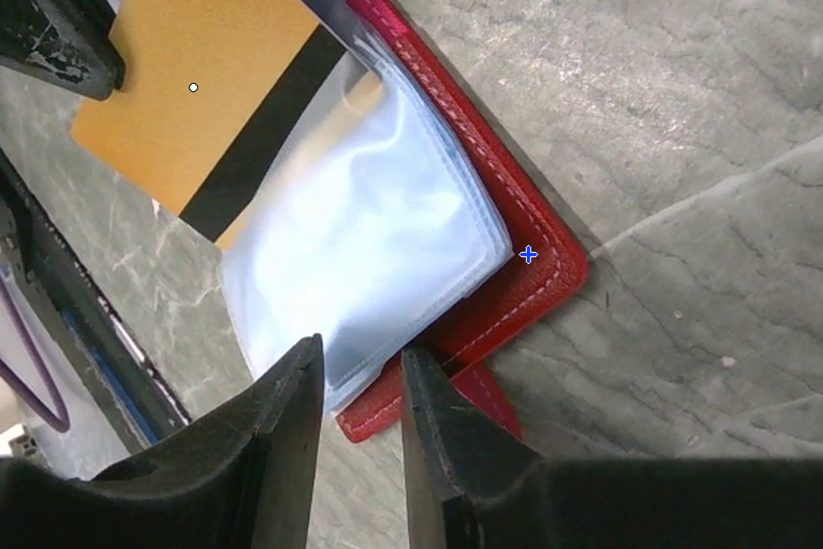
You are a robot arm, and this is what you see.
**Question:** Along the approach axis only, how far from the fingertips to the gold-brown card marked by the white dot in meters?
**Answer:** 0.046 metres

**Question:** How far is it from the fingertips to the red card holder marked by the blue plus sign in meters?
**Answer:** 0.050 metres

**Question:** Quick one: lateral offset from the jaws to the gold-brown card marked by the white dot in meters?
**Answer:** 0.039 metres left

